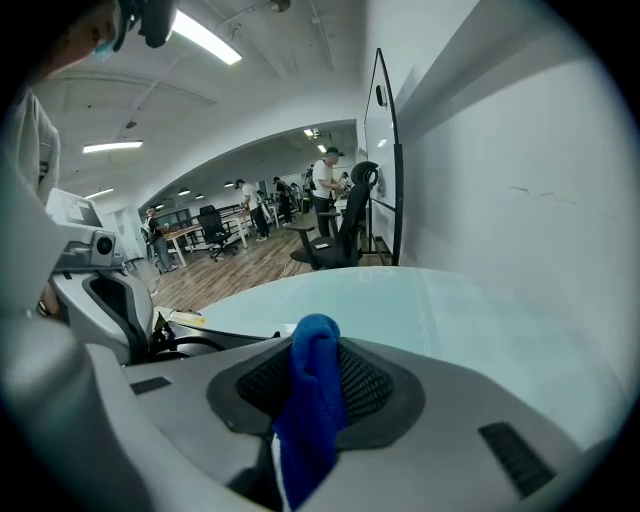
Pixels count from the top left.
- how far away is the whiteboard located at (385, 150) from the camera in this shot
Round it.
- 0.7 meters.
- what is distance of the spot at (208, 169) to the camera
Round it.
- 3.6 meters.
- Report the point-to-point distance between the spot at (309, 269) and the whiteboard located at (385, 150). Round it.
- 1.6 meters.
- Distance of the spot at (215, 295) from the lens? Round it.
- 1.7 meters.
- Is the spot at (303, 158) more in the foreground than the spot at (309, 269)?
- No.
